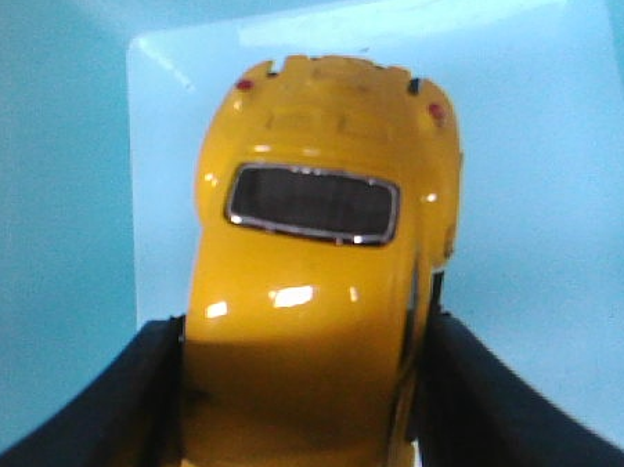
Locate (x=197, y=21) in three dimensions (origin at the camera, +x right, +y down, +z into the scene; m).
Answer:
(-0.055, -0.102, 0.322)

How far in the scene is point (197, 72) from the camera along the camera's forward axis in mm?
324

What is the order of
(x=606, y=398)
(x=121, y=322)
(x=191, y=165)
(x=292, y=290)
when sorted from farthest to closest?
(x=191, y=165) → (x=121, y=322) → (x=606, y=398) → (x=292, y=290)

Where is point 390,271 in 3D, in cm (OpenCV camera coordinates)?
(1.2, 0.6, 10.4)

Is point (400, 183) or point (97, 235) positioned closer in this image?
point (400, 183)

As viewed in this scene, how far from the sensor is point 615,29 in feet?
0.940

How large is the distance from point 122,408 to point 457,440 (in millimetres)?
46

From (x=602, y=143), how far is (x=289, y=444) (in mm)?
229

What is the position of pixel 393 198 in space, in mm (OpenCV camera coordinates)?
(13, -6, 106)

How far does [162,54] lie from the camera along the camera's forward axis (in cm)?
32.9

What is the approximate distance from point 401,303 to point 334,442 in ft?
0.082

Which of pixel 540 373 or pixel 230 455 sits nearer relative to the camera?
pixel 230 455

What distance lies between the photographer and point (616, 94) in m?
0.289

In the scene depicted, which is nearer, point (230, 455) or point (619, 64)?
point (230, 455)

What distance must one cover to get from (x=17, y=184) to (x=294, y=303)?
0.548 feet

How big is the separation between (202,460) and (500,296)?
19.8cm

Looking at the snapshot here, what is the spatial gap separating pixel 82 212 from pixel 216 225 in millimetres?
182

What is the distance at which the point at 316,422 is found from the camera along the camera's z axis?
0.353ft

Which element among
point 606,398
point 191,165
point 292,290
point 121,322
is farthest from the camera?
point 191,165

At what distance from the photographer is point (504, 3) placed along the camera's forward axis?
0.993ft

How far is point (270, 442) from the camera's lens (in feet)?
0.361

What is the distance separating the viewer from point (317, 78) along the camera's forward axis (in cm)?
11.5

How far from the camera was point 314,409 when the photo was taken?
0.107m
